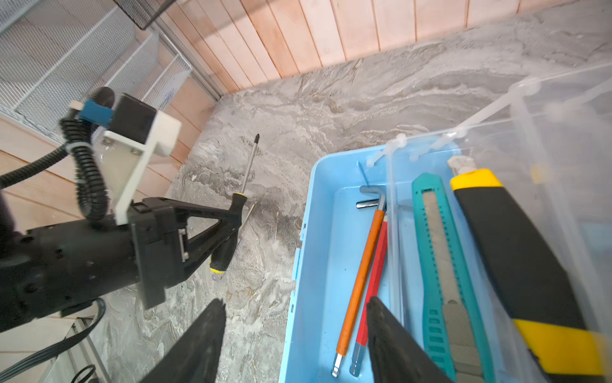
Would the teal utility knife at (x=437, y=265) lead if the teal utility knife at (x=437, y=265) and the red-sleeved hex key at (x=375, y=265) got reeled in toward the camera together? yes
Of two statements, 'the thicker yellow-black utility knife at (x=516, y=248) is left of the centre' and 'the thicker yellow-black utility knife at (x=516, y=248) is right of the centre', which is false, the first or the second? the first
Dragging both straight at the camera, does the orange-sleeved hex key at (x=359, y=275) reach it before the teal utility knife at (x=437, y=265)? no
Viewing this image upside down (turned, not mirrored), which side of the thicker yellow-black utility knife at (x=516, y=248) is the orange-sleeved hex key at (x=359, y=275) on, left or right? right
